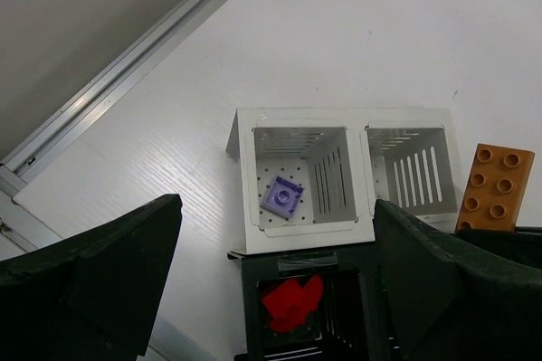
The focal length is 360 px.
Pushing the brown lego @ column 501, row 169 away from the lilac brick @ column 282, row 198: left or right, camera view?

right

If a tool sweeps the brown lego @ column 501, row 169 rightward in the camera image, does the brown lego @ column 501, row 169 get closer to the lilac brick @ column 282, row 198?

no

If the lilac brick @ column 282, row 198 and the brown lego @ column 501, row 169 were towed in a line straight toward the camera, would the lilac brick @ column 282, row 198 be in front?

no

